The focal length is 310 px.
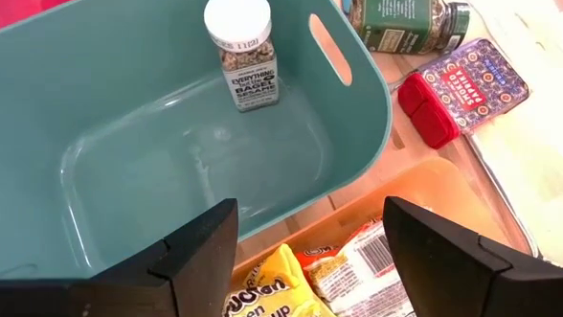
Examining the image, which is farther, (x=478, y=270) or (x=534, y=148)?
(x=534, y=148)

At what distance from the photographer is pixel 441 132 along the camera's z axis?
0.258 m

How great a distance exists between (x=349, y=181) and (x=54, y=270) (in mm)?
240

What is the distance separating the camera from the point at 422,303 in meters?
0.082

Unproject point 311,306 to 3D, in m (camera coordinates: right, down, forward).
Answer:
(0.021, 0.101, 0.211)

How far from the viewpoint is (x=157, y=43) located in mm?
258

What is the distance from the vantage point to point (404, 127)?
11.69 inches

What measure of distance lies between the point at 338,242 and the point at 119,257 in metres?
0.189

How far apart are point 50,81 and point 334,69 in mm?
213

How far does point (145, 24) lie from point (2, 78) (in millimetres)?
100

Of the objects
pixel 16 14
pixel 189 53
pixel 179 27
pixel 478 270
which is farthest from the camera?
pixel 16 14

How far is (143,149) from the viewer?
299 millimetres

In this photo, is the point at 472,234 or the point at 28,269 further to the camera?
the point at 28,269

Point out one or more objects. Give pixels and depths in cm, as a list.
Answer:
- ramen packets (306, 290): 21.0 cm
- herb jar (410, 20): 28.1 cm
- patterned tin (472, 83): 26.0 cm
- green bin (175, 154): 29.6 cm
- tray (415, 188): 23.7 cm

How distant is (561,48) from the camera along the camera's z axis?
31.4cm

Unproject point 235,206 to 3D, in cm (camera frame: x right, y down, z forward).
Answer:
(-1.5, 1.6, 10.2)

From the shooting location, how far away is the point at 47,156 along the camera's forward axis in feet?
0.916

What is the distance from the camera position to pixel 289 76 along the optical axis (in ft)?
1.000
